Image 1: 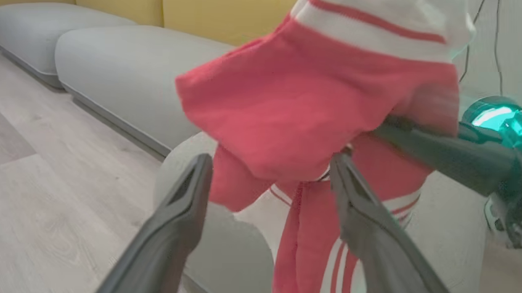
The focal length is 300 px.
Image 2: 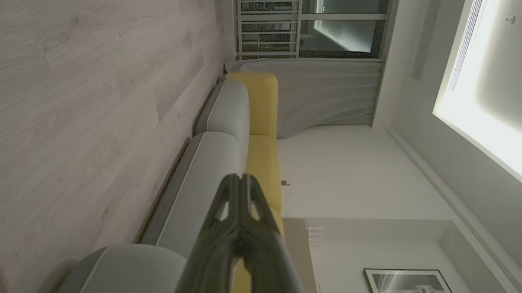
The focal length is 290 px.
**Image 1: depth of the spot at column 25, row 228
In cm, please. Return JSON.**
{"answer_cm": 81.9}

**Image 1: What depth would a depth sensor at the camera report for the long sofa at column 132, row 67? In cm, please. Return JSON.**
{"answer_cm": 105.9}

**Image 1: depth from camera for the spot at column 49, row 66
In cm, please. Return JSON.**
{"answer_cm": 150.3}

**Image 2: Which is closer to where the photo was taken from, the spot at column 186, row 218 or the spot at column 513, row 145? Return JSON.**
{"answer": "spot at column 186, row 218"}

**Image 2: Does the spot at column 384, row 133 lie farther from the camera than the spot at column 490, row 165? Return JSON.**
{"answer": true}

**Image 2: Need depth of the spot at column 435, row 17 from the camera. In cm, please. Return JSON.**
{"answer_cm": 346.0}

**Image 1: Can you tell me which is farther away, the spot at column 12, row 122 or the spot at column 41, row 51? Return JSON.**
{"answer": "spot at column 41, row 51"}

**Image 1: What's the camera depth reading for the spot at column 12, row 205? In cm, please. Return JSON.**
{"answer_cm": 88.8}

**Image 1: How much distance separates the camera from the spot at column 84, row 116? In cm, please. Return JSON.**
{"answer_cm": 138.4}

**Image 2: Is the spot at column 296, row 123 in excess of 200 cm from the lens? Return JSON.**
{"answer": true}

